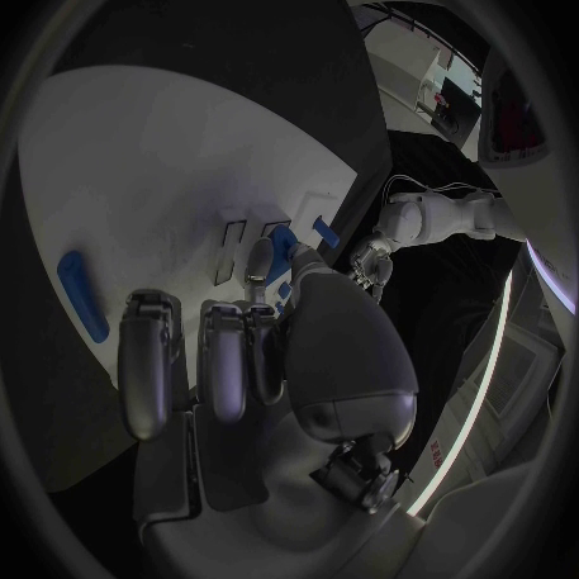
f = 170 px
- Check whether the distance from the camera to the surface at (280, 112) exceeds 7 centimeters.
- yes
